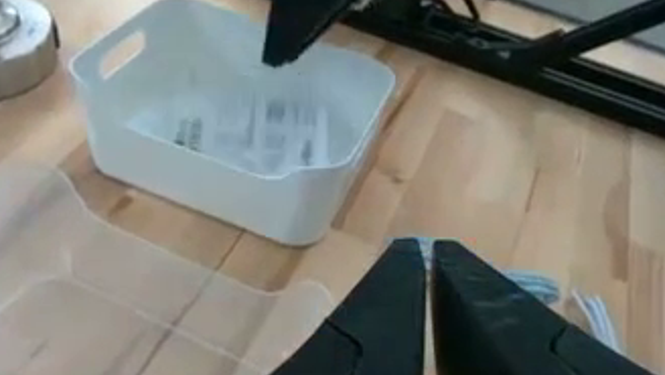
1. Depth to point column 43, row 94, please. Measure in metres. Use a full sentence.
The camera sees point column 43, row 94 at a depth of 0.530 m.
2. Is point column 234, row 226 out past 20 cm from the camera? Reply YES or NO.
YES.
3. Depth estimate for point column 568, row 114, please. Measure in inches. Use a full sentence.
The camera sees point column 568, row 114 at a depth of 26.0 in.
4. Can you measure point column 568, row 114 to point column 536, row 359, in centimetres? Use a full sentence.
Measured in 3D, the distance from point column 568, row 114 to point column 536, row 359 is 64.2 cm.
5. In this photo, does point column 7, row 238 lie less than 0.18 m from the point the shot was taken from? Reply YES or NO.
NO.
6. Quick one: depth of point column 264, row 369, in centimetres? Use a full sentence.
Point column 264, row 369 lies at roughly 39.0 cm from the camera.
